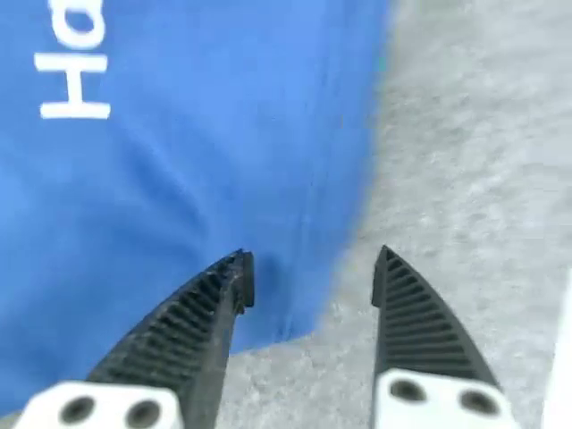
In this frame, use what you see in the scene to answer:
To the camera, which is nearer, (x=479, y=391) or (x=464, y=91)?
(x=479, y=391)

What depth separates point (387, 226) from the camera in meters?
0.190

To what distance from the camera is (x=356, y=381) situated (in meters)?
0.196

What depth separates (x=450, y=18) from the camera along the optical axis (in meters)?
0.185

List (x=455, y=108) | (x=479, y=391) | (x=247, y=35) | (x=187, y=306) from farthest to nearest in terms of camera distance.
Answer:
(x=455, y=108) → (x=247, y=35) → (x=187, y=306) → (x=479, y=391)

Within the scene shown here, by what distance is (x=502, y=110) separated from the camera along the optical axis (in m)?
0.197

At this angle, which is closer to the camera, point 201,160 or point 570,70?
point 201,160

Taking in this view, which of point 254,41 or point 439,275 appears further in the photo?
point 439,275

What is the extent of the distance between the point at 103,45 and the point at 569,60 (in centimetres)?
21.5

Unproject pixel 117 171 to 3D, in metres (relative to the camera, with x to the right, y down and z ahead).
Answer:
(-0.061, -0.015, 0.151)

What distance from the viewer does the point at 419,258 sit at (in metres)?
0.196

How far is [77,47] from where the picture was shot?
0.482ft

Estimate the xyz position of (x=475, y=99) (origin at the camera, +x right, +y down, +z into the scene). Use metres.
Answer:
(0.092, -0.053, 0.193)

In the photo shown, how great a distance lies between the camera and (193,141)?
156 millimetres

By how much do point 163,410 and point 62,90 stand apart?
0.122 m

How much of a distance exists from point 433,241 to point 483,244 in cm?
2.8

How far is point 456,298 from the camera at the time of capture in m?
0.204

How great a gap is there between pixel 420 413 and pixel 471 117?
0.527 ft

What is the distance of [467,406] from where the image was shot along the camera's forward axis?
7.4 cm

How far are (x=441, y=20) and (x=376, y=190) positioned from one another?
82 millimetres

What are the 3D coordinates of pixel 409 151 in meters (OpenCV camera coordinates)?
(0.059, -0.027, 0.188)

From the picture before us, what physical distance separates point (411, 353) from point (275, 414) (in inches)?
4.73

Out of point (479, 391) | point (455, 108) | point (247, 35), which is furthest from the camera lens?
point (455, 108)
